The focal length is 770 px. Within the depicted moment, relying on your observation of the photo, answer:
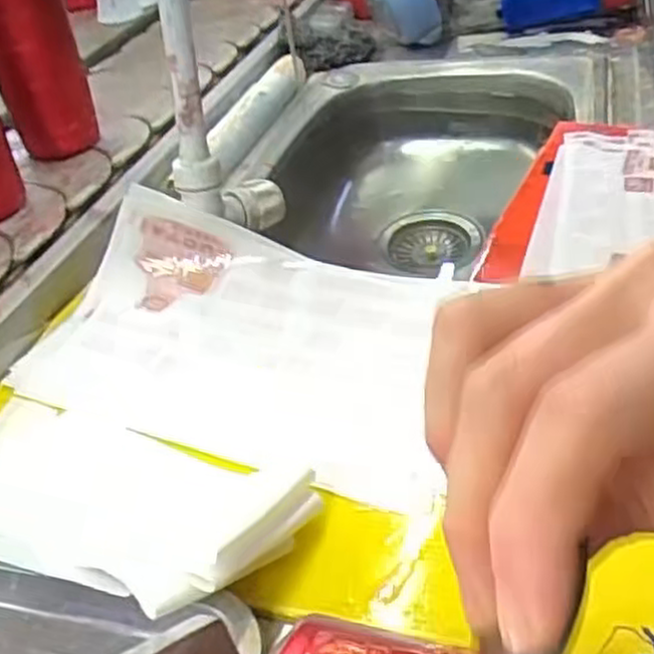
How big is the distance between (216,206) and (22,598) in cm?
29.0

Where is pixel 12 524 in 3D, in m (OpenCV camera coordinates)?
(-0.169, 0.106, 0.441)

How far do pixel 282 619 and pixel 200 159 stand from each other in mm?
333

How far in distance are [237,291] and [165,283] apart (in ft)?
0.181

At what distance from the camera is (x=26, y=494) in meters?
0.460

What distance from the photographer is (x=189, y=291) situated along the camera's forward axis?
58.0 cm

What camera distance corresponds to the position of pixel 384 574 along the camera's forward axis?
14.91 inches

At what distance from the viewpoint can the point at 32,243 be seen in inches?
25.23

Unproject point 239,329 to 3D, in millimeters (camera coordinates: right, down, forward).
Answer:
(-60, 1, 548)

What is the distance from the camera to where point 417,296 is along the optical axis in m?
0.523

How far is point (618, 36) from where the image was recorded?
2.941ft

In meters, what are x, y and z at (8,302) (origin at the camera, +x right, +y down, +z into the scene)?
(-0.223, -0.018, 0.565)

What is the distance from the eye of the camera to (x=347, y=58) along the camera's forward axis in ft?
3.050

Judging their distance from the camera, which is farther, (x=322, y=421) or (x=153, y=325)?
(x=153, y=325)

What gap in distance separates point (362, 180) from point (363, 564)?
0.503 metres

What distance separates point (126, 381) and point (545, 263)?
29.8cm

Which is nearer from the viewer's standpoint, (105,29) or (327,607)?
(327,607)

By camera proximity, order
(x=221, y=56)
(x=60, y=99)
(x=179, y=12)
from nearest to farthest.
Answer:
(x=179, y=12)
(x=60, y=99)
(x=221, y=56)

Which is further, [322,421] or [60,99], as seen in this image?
[60,99]

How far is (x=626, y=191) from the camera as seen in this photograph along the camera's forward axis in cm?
59.3

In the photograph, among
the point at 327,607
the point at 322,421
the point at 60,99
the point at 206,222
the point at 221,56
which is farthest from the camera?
the point at 221,56

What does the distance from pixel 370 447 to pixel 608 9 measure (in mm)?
753

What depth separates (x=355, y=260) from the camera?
0.708m
